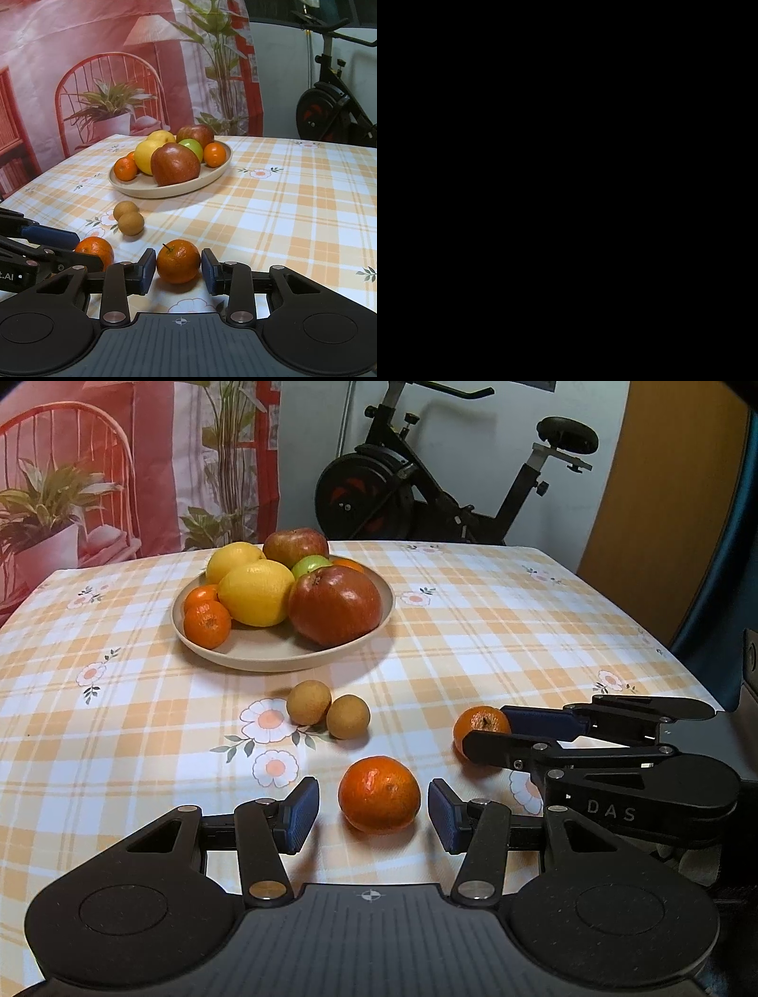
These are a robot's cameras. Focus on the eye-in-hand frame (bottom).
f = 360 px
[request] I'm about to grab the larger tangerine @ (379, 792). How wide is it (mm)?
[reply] About 39 mm, judging by the image.
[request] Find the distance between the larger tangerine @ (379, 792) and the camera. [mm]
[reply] About 158 mm from the camera.
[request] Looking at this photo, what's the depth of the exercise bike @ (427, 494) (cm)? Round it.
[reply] I'd estimate 112 cm.
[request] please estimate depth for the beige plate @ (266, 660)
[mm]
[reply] That's 224 mm.
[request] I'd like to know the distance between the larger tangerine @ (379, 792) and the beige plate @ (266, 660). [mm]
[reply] I get 119 mm.
